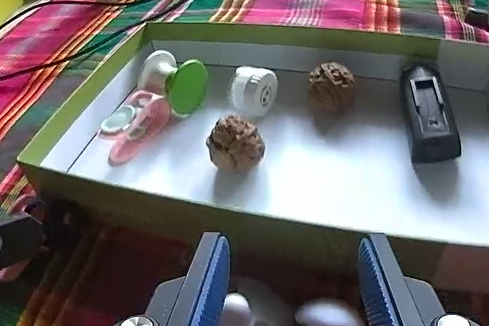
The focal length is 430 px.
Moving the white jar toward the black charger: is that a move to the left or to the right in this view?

right

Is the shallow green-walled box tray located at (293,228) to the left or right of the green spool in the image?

right

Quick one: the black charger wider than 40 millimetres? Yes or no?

no

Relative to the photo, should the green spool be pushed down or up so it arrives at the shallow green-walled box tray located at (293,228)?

down

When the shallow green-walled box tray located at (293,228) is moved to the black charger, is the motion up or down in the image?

up

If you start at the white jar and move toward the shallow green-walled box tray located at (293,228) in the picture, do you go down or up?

down

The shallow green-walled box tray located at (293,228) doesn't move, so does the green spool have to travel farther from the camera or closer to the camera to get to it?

closer

